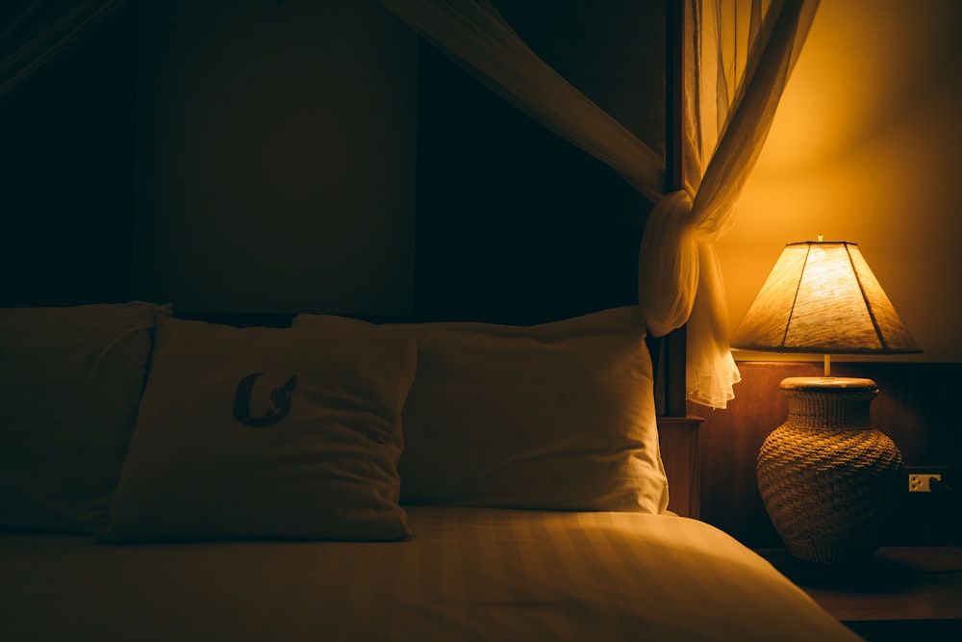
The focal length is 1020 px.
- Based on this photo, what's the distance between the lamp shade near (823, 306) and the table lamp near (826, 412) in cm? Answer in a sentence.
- The Euclidean distance from the lamp shade near (823, 306) to the table lamp near (826, 412) measures 20 centimetres.
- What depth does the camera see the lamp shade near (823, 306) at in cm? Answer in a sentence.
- The range from the camera to the lamp shade near (823, 306) is 195 centimetres.
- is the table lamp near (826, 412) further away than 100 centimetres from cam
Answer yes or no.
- yes
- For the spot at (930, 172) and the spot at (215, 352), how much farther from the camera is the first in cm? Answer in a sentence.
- From the camera, the spot at (930, 172) is more distant than the spot at (215, 352) by 55 centimetres.
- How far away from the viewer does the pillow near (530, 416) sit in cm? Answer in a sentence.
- The image puts the pillow near (530, 416) at a depth of 181 centimetres.
